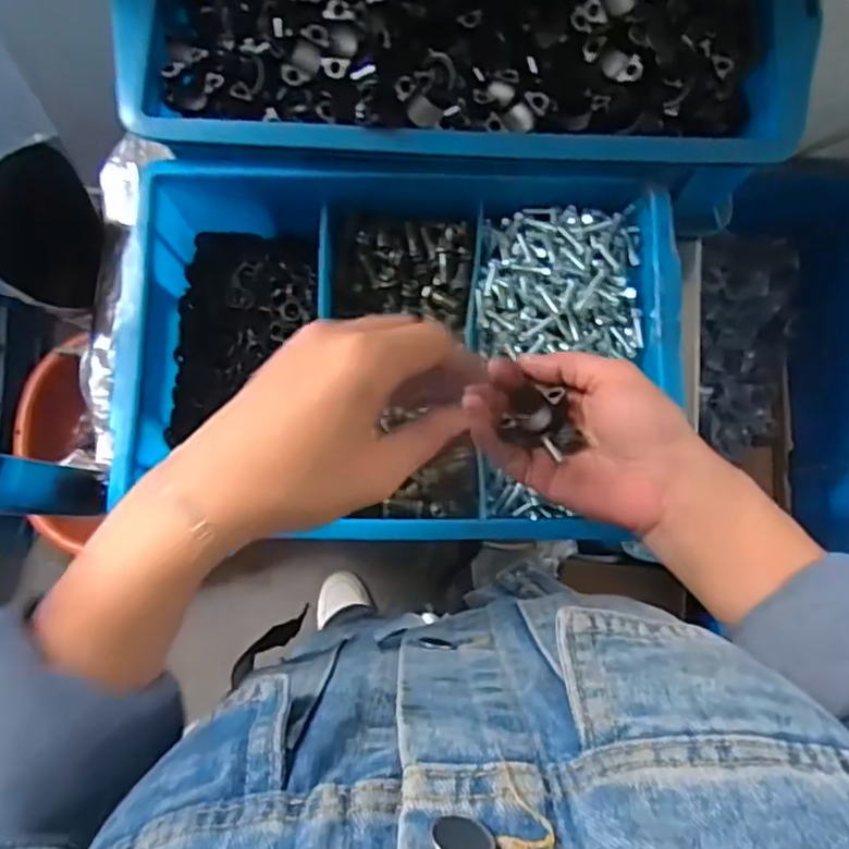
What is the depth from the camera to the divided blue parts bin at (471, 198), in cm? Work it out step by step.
Edge pixels: (117, 348), (682, 370)
Actual span across the view ~ 38.0 cm
Span in pixels = sqrt((682 - 117)**2 + (370 - 348)**2) = 565 px
Focal length ~ 710 px
Distance from the camera = focal length * actual span / span in pixels = 710 * 38.0 / 565 = 47.8 cm
